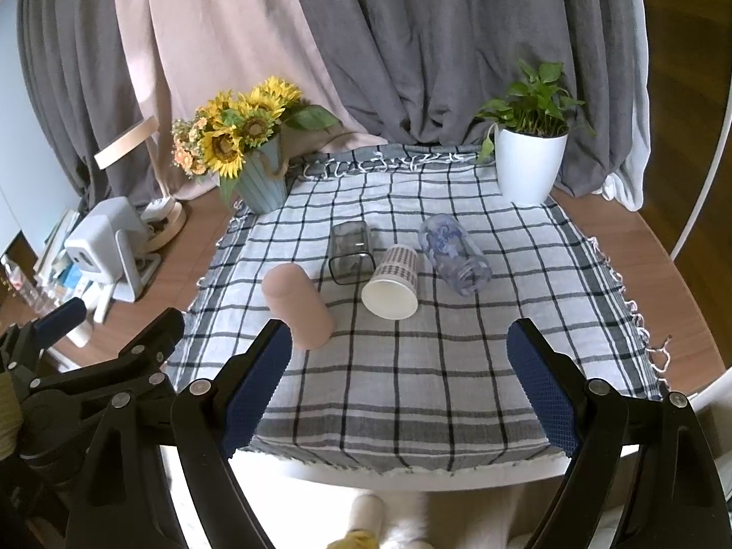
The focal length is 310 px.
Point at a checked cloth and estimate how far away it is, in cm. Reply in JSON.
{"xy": [426, 389], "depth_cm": 33.2}
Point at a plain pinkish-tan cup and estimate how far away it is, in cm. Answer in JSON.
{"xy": [293, 300], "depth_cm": 34.0}
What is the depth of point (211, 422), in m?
0.063
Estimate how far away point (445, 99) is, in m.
0.589
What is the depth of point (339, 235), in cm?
50.3
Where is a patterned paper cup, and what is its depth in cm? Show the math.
Position in the image: (389, 296)
Edges: (389, 319), (390, 248)
Apparent size = sqrt((390 - 389)^2 + (319 - 248)^2) = 71 px
Actual size ≈ 9.9 cm
Depth = focal length * actual size / apparent size = 310 * 9.9 / 71 = 43.2 cm
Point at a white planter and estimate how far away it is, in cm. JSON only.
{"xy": [527, 163], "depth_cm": 50.2}
